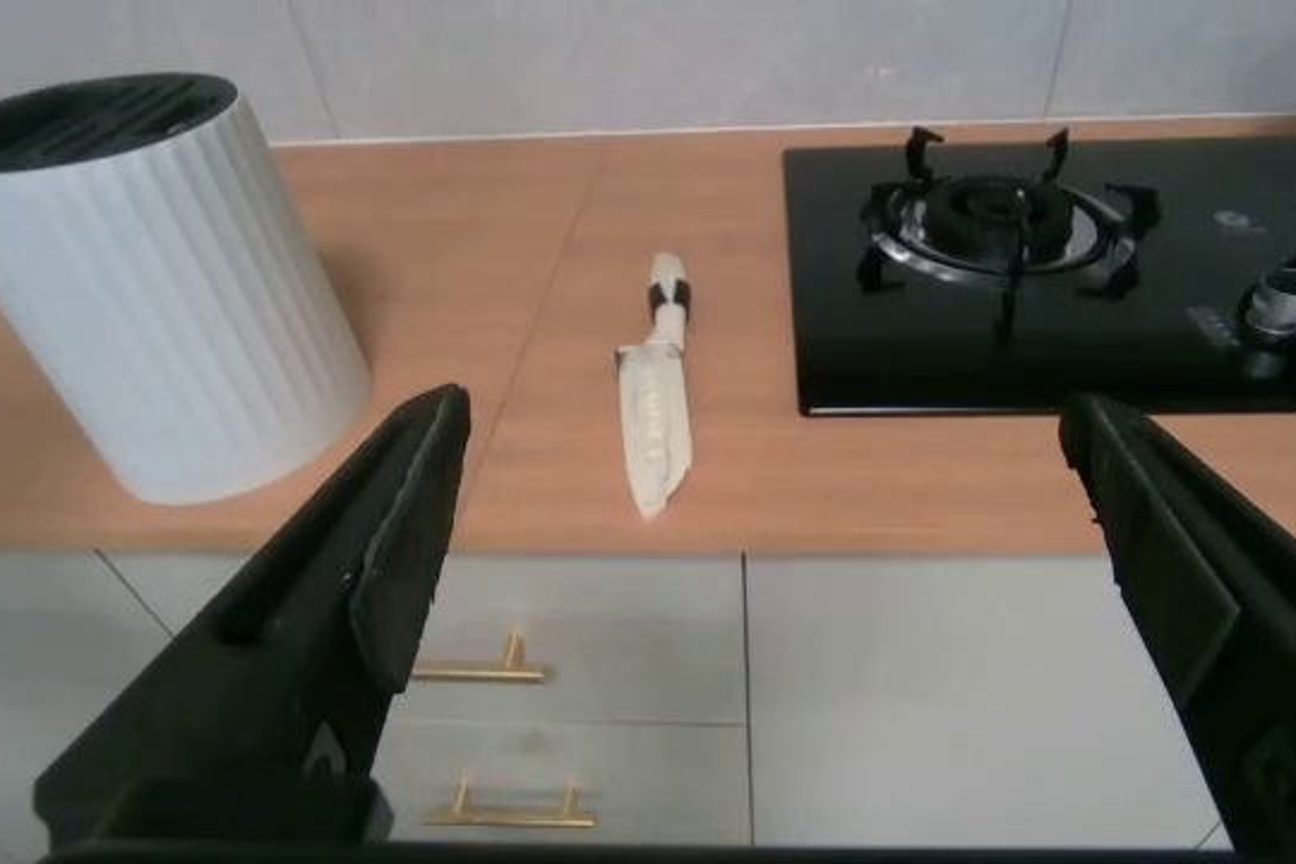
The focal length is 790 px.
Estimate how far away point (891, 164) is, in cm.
66.8
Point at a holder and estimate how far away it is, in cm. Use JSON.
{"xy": [157, 274], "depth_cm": 38.4}
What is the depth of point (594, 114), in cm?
86.1
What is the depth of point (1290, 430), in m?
0.44
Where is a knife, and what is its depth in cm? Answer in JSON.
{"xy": [658, 414], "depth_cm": 45.3}
